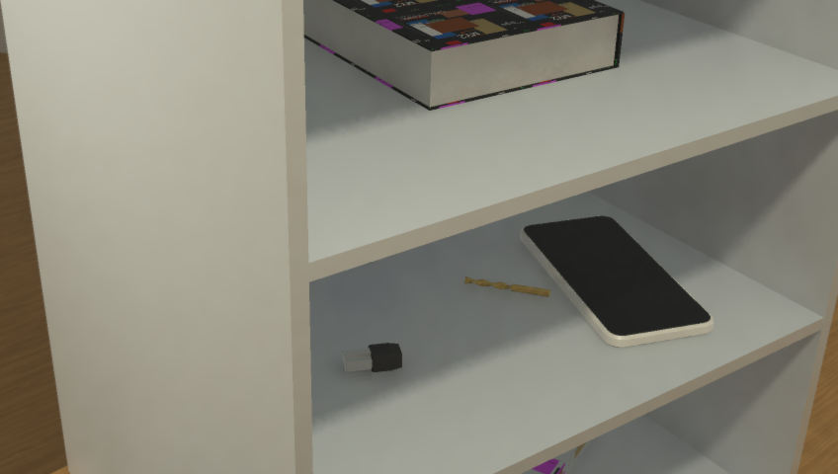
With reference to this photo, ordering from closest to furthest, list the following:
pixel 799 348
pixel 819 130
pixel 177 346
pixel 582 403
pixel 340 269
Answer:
pixel 340 269 → pixel 177 346 → pixel 582 403 → pixel 819 130 → pixel 799 348

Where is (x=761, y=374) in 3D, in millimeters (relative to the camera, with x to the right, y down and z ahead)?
(226, 91, 781)

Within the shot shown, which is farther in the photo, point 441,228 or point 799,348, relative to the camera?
point 799,348

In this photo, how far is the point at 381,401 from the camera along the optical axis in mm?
639

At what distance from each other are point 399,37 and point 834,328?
0.583 m

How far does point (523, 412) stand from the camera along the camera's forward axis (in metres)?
0.633

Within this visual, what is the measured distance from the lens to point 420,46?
1.960 ft

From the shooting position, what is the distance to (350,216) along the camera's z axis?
0.496 m

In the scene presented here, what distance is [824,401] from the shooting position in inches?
36.54

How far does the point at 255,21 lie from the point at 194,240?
136 mm

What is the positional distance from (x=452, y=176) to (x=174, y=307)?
0.151 m

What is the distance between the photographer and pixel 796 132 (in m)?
0.707

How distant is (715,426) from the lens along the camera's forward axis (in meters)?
0.829

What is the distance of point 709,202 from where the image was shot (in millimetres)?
779

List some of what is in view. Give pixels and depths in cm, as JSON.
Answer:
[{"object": "plug", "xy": [374, 357], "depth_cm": 65.6}]

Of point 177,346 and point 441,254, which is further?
point 441,254

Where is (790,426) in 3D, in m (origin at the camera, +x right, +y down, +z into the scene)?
(0.243, 0.124, 0.773)

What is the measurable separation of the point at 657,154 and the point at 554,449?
16.3cm
